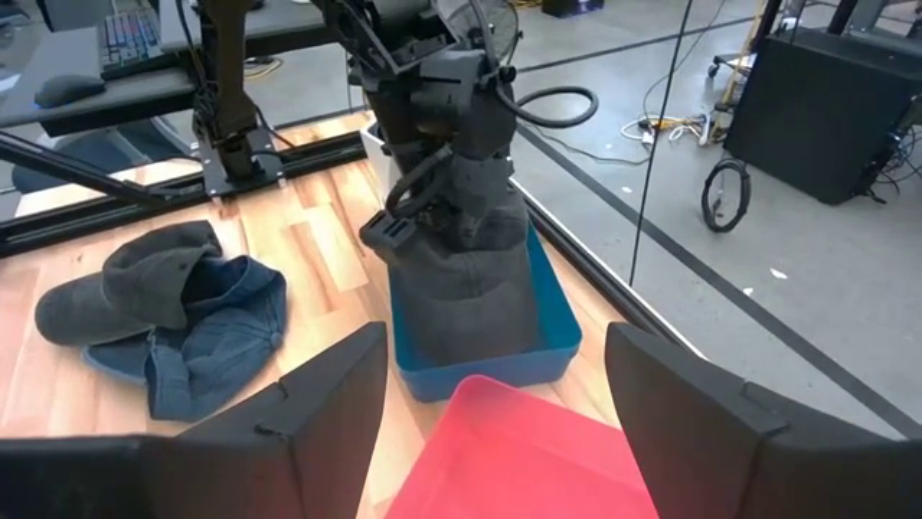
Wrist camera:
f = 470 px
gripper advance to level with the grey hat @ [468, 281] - 346 mm
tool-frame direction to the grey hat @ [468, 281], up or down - down
